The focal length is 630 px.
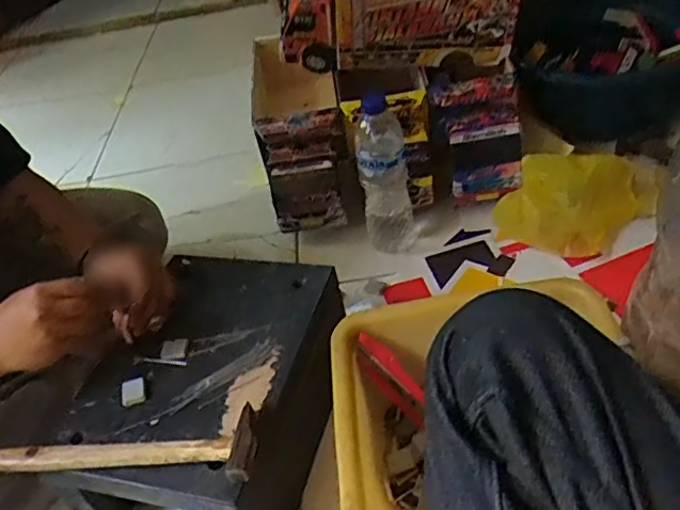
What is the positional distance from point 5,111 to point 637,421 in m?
1.63

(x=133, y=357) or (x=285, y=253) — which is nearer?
(x=133, y=357)

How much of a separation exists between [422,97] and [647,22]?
0.51 metres

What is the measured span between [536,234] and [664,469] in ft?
1.66

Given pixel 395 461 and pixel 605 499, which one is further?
pixel 395 461

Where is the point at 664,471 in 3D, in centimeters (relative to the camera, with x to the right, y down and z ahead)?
(18.7, 12.5, 35.7)

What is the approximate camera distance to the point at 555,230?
0.83 metres

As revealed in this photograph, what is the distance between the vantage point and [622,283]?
804mm

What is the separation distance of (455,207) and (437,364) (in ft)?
1.74

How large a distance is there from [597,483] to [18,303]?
47.2 centimetres

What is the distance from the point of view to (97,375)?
0.61m

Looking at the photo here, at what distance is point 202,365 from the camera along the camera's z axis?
1.991ft

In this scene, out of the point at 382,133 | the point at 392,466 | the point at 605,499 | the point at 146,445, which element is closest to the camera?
the point at 605,499

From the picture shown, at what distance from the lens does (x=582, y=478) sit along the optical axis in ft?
1.18

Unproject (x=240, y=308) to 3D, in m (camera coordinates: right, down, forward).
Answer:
(-0.104, 0.057, 0.662)

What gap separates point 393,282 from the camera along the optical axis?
836 millimetres

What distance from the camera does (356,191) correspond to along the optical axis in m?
0.89

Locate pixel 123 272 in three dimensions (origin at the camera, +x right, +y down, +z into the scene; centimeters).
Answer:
(-22.4, 1.8, 65.5)

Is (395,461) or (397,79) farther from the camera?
(397,79)

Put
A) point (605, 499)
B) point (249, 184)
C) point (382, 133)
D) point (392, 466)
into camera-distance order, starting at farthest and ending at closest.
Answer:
1. point (249, 184)
2. point (382, 133)
3. point (392, 466)
4. point (605, 499)

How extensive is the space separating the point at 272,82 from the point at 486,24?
13.92 inches

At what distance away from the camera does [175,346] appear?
0.62 m

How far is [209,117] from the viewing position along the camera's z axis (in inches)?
43.42
